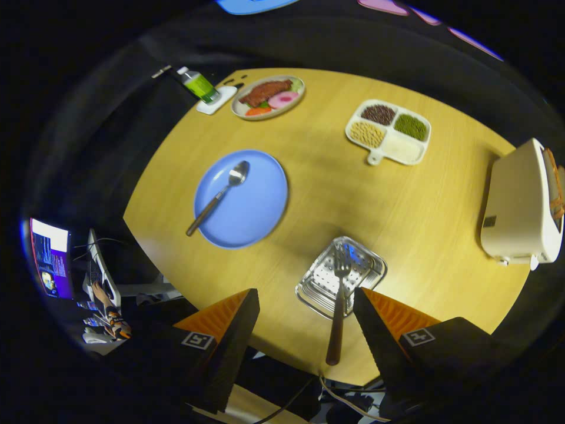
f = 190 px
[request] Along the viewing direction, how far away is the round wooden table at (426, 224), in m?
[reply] 0.239 meters.
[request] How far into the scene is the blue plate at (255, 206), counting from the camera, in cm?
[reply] 34.2 centimeters.
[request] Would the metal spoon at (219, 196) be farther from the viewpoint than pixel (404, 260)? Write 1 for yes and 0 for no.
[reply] 1
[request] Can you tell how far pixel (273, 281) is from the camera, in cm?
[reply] 29.5 centimeters.
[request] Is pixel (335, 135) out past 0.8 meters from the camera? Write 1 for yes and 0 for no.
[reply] 0
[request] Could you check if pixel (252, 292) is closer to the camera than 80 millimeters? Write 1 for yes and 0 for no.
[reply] 0
